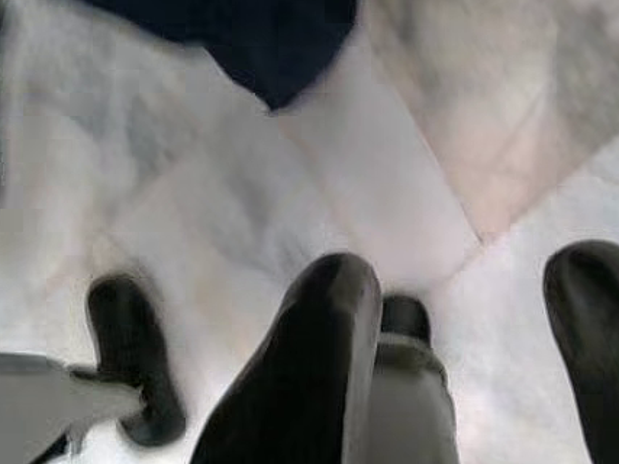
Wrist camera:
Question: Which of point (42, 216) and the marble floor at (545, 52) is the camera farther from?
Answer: point (42, 216)

